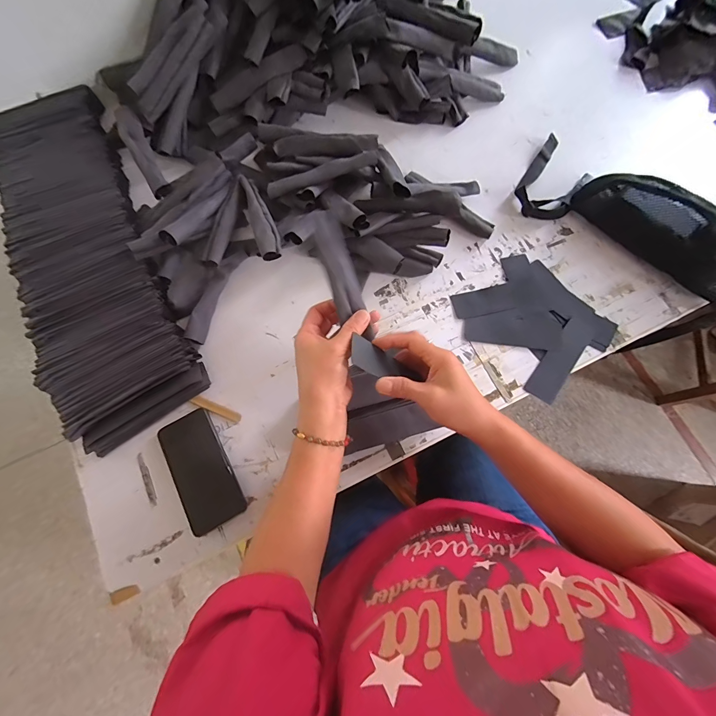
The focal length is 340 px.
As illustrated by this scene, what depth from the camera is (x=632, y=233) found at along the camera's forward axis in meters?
0.606

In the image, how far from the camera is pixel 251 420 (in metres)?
0.524

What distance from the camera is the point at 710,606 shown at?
10.11 inches

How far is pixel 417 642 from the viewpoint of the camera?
23.0 centimetres

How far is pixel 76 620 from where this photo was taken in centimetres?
120.9

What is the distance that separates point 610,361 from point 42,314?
66.46 inches

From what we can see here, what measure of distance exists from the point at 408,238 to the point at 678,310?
1.521 ft

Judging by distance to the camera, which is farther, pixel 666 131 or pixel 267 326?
pixel 666 131

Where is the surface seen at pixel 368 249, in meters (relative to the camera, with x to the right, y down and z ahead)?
(0.018, -0.176, 0.552)

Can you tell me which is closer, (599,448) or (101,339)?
(101,339)

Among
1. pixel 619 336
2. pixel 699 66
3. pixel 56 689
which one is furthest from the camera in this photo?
pixel 56 689

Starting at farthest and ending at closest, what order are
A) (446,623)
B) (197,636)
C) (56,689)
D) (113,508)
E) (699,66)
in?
1. (56,689)
2. (699,66)
3. (113,508)
4. (197,636)
5. (446,623)

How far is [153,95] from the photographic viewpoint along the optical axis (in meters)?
0.581

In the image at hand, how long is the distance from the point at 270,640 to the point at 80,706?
149.5 centimetres

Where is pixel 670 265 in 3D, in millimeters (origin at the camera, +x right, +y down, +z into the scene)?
(546, -162, 595)

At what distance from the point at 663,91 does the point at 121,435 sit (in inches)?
45.83

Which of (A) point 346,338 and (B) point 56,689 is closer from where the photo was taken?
(A) point 346,338

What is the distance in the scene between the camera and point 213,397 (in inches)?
20.80

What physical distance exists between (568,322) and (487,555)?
0.402 meters

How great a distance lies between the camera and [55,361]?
1.614 ft

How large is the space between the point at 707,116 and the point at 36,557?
2.295m

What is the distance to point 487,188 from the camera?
2.061 ft

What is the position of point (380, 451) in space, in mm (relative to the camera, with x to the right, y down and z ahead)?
(33, 138, 504)
